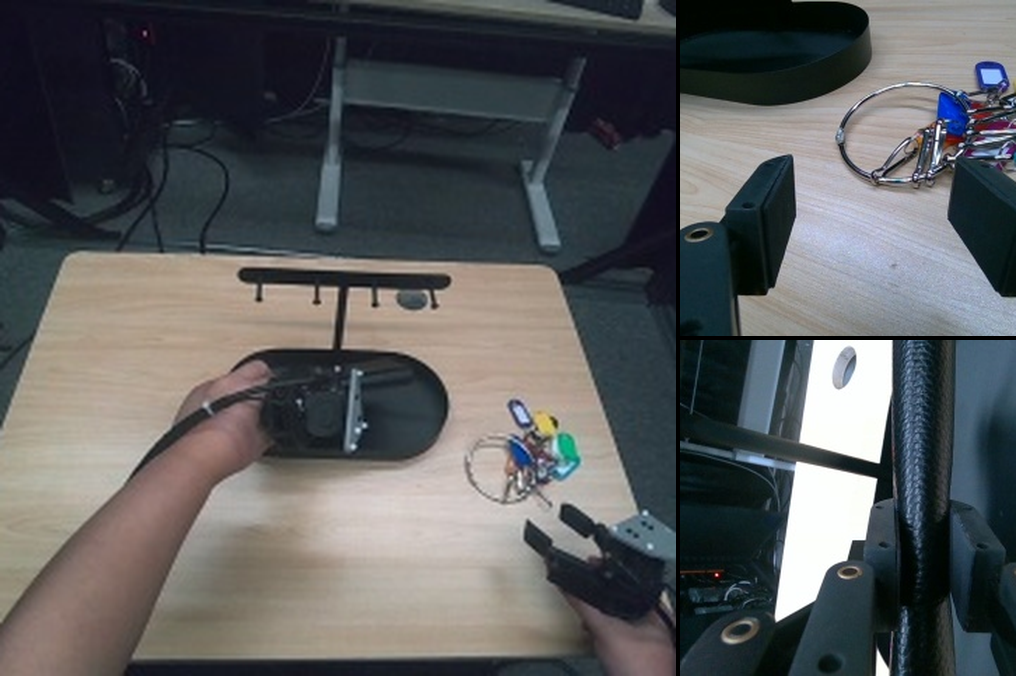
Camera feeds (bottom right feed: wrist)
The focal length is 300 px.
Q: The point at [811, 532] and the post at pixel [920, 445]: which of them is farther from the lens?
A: The point at [811, 532] is deeper.
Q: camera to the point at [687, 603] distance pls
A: About 64.8 inches from the camera.
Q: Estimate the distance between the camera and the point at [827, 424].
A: It's 14.8 inches away.
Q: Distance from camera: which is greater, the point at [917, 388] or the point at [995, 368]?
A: That's the point at [995, 368].
